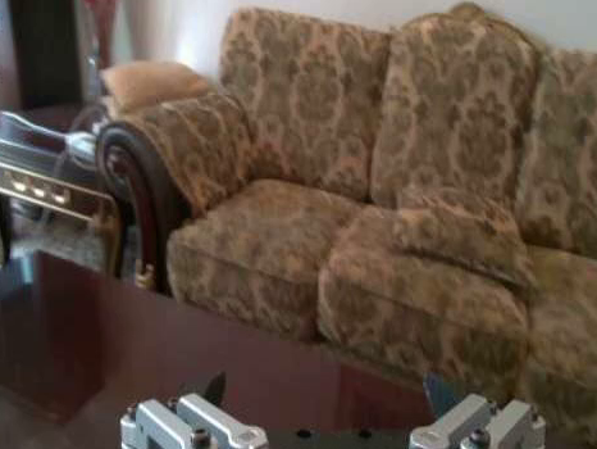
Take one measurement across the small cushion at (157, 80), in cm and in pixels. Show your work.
Real size: about 39.3 cm
Endpoints: (109, 91), (195, 72)
Size in the image = sqrt((195 - 109)^2 + (91 - 72)^2) = 88 px
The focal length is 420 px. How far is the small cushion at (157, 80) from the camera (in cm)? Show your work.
Depth = focal length * real size / size in the image = 420 * 39.3 / 88 = 187.6 cm
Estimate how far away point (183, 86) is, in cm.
189.9
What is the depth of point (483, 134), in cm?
154.8
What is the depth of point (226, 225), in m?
1.374
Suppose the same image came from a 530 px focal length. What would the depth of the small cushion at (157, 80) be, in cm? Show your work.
Depth = focal length * real size / size in the image = 530 * 39.3 / 88 = 236.7 cm
